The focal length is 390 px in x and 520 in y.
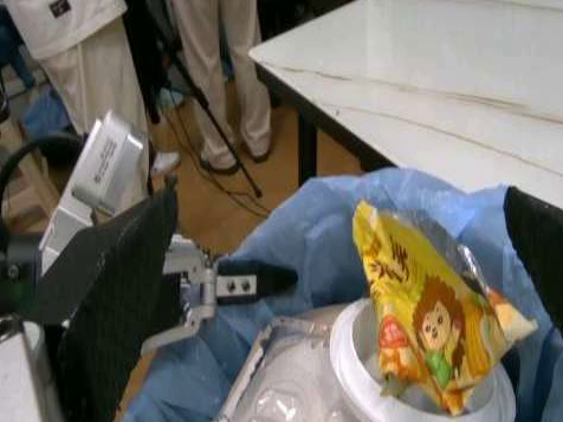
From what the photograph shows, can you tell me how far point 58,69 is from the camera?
1.102m

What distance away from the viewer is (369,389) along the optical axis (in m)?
0.177

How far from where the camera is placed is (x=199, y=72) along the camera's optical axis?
5.814 ft

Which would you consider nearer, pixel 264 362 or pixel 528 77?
pixel 264 362

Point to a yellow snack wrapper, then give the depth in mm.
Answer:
[428, 312], 173 mm

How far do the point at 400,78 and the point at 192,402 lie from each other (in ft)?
1.682

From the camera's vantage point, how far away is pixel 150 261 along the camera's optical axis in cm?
10.1

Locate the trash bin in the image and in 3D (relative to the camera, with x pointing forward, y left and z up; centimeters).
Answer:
(316, 248), at (26.6, -2.5, -1.9)

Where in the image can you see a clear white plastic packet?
[279, 408]

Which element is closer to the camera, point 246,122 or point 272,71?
point 272,71

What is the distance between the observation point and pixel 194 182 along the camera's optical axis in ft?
6.676

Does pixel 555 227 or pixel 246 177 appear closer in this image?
pixel 555 227

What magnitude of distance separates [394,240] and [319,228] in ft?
0.250

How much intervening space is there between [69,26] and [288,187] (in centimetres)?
107.3

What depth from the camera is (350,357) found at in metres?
0.188

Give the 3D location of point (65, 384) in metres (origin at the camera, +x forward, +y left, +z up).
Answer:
(0.074, 0.040, -0.024)

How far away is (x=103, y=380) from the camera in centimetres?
8.1

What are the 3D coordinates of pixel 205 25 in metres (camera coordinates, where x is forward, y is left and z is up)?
(1.679, 0.334, 0.616)

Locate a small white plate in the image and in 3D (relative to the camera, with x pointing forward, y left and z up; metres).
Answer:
[419, 396], at (0.171, -0.062, -0.063)

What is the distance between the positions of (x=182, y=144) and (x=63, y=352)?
2.318 m

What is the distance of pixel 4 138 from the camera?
199.7cm
